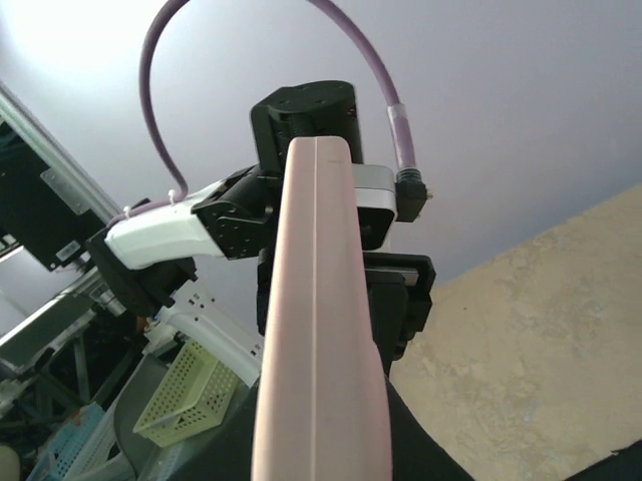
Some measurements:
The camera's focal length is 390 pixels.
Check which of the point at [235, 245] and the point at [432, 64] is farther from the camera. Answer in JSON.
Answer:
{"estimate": "point at [432, 64]"}
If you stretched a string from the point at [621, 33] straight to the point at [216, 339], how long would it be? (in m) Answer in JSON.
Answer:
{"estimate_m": 0.751}
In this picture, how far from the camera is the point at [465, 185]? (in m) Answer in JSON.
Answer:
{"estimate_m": 0.722}
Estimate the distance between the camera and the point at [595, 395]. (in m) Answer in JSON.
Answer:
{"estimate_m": 0.427}
